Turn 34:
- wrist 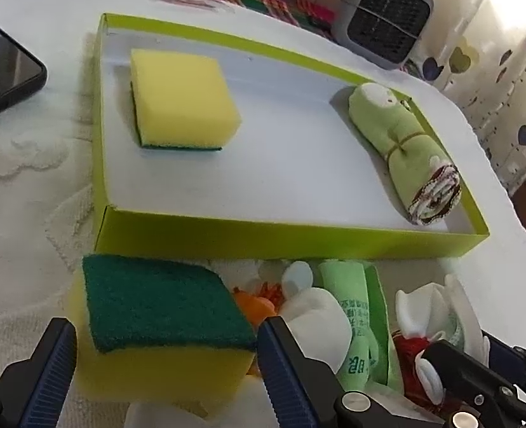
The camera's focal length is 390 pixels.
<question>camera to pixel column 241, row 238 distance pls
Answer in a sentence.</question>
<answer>Relative to the camera, pixel column 241, row 238 sits at a depth of 6.5 in.</answer>
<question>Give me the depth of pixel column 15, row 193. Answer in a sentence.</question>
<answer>The photo places pixel column 15, row 193 at a depth of 5.9 in.</answer>
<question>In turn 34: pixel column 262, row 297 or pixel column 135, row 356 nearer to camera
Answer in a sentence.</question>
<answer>Comparing how far pixel column 262, row 297 and pixel column 135, row 356 are from the camera, the nearer is pixel column 135, row 356.</answer>
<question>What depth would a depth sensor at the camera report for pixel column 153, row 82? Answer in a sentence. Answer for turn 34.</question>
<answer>Pixel column 153, row 82 sits 7.3 in from the camera.</answer>
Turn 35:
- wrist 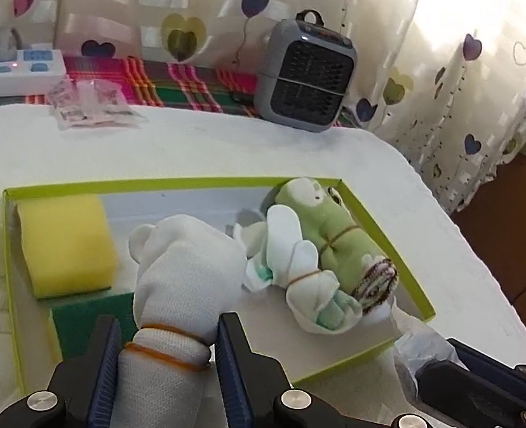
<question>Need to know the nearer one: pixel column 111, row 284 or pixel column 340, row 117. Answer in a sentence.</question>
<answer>Between pixel column 111, row 284 and pixel column 340, row 117, the one more in the foreground is pixel column 111, row 284.</answer>
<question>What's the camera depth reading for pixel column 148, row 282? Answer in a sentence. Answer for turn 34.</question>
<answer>The camera sees pixel column 148, row 282 at a depth of 5.0 in.</answer>
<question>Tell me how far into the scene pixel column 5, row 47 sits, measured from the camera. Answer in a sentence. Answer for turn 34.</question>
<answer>The distance between the lens and pixel column 5, row 47 is 7.0 in.</answer>
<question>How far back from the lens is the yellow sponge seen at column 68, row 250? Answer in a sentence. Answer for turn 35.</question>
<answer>Relative to the camera, the yellow sponge seen at column 68, row 250 sits at a depth of 7.3 in.</answer>
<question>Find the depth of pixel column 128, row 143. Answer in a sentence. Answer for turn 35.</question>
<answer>From the lens, pixel column 128, row 143 is about 12.8 in away.</answer>
